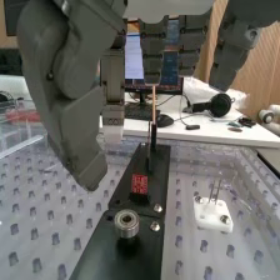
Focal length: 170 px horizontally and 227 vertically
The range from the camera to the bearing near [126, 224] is 15.4cm.
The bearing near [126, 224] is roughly 2.0cm across.
